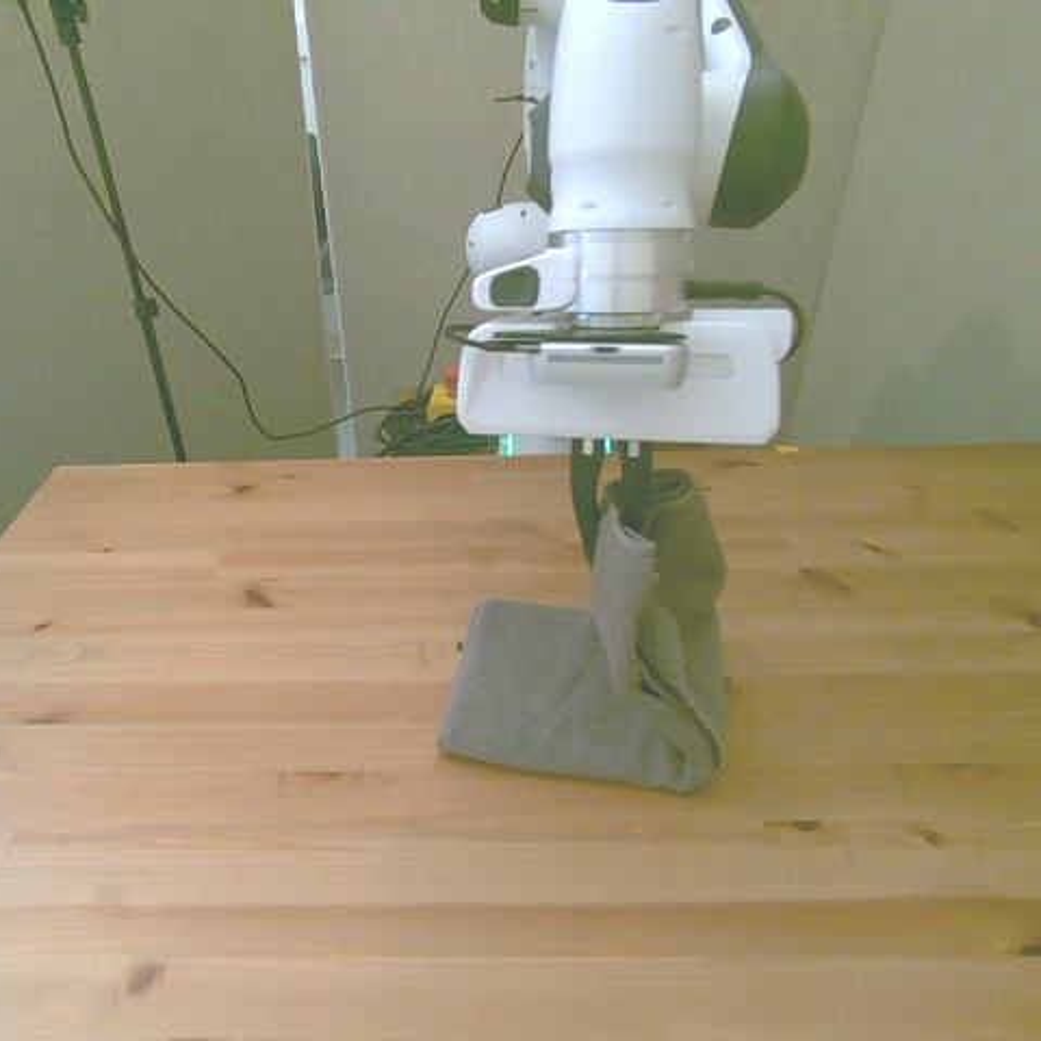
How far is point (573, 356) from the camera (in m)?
0.527
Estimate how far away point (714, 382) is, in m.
0.506
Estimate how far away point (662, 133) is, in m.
0.455
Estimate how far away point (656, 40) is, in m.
0.442
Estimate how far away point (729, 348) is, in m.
0.498
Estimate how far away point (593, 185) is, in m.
0.473
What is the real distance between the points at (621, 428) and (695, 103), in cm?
18.5
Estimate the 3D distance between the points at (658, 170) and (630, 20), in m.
0.076
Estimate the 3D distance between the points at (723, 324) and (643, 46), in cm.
15.6
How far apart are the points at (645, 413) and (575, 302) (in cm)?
8.3
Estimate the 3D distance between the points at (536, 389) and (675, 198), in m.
0.136
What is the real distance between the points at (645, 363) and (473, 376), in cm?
10.7
